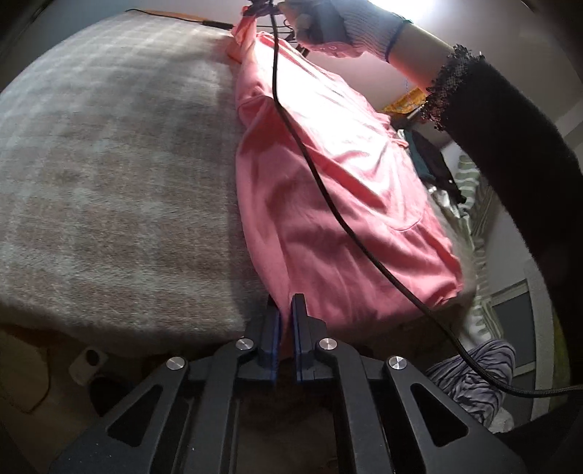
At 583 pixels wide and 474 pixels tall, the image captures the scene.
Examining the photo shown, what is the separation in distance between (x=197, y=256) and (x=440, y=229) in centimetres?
44.6

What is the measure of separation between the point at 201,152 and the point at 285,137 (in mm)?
76

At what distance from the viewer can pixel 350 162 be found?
248 millimetres

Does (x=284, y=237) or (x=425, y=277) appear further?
(x=425, y=277)

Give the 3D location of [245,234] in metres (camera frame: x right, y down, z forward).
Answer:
(-0.026, -0.006, 0.138)

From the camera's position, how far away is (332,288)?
156 millimetres

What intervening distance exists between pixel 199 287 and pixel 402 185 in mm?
355

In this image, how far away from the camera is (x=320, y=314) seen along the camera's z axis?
14.4 cm

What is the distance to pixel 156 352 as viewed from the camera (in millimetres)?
94

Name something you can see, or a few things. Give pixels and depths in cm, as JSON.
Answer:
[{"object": "beige plaid blanket", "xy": [109, 164], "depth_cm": 10.3}, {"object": "pink T-shirt", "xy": [331, 187], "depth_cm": 18.8}]

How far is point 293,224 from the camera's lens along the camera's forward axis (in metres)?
0.158

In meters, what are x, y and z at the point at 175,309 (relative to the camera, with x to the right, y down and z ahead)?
(-0.057, 0.033, 0.101)

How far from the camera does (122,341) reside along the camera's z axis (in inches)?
3.25

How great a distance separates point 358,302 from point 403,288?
6.8 centimetres

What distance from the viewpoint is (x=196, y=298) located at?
109 millimetres

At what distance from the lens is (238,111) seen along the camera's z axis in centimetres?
18.0

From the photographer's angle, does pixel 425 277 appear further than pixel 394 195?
No

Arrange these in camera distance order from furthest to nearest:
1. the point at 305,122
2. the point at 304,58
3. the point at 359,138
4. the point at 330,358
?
the point at 304,58 > the point at 359,138 > the point at 305,122 > the point at 330,358
